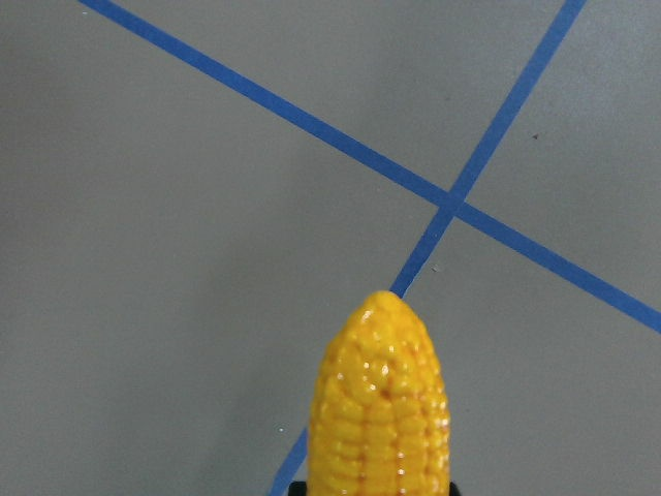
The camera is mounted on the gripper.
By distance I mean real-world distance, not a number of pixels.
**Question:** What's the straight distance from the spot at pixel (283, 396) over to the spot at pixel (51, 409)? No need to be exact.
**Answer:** 6 inches.

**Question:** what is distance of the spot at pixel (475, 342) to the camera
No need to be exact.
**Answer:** 11 inches.

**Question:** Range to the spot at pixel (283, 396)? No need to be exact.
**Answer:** 12 inches.

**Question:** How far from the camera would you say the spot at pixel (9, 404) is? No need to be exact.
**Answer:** 13 inches.

